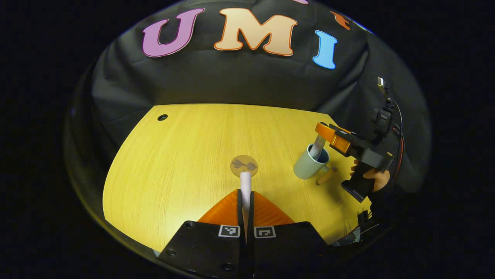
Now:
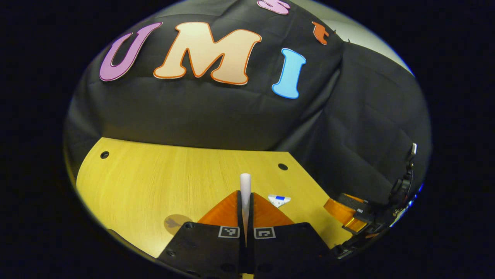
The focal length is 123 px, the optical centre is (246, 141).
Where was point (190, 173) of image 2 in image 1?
[251, 124]
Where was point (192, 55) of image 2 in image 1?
[245, 34]
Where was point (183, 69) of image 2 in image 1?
[240, 44]
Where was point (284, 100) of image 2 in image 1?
[323, 69]
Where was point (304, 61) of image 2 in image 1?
[335, 41]
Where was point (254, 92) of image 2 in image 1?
[299, 61]
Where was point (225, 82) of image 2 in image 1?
[275, 53]
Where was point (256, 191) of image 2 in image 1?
[303, 140]
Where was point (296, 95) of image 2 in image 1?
[333, 66]
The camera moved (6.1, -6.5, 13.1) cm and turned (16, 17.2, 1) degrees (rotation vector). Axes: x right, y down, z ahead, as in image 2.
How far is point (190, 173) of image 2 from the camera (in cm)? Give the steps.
Match in image 1: (251, 124)
Lens distortion: too large to triangulate
Depth by eye ≈ 41.1 cm
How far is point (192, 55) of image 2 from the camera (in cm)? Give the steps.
Match in image 1: (245, 34)
Lens distortion: too large to triangulate
Depth by eye ≈ 30.2 cm
